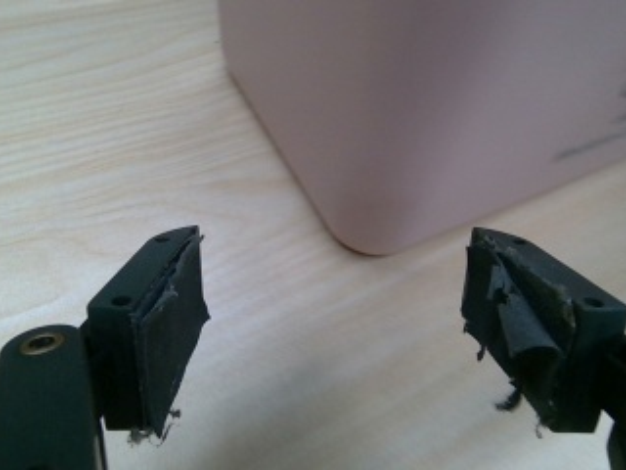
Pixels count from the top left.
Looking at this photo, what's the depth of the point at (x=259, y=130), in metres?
0.199 m, roughly.
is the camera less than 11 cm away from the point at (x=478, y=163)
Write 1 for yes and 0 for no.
0
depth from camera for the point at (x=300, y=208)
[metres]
Somewhere near 0.176 m.
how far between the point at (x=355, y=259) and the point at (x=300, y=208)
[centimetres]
Around 3.2 cm, point to point.
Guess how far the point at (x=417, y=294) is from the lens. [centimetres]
15.9 cm from the camera.
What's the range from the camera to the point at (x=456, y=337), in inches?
I'd estimate 6.0 in.
